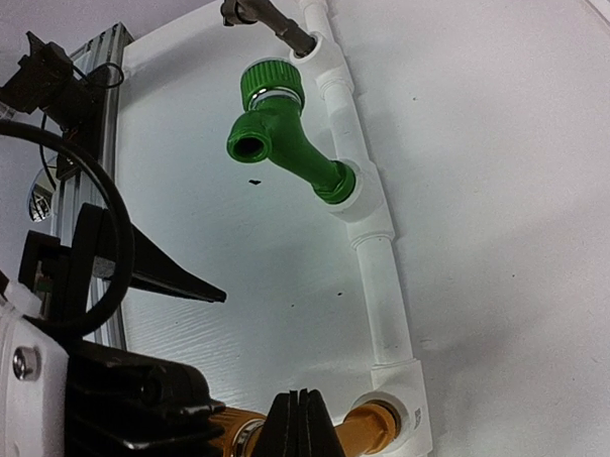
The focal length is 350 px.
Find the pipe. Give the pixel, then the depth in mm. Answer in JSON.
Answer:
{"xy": [381, 289], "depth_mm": 235}

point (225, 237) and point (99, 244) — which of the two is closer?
point (99, 244)

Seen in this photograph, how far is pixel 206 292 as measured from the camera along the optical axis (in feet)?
0.539

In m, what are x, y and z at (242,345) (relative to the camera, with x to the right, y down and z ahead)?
(-0.048, 0.091, 0.258)

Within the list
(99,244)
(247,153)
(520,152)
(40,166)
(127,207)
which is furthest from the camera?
(40,166)

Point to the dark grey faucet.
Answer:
(264, 10)

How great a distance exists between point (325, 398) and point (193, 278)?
5.53 inches

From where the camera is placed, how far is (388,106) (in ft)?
1.017

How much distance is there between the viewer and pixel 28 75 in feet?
0.886

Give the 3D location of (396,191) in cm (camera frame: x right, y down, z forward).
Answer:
(7.5, -3.0, 27.7)

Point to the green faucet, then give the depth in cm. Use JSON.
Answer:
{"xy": [279, 136], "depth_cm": 16.5}

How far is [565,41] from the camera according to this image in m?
0.297

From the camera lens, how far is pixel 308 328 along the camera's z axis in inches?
9.93

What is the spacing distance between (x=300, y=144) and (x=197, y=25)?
402 millimetres

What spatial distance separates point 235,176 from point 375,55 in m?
0.197

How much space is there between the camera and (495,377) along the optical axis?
0.682 feet

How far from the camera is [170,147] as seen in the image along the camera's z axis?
35.2 cm

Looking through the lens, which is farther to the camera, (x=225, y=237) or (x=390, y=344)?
(x=225, y=237)

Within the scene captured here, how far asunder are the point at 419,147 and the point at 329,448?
269 millimetres

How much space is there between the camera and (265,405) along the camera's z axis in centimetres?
23.7
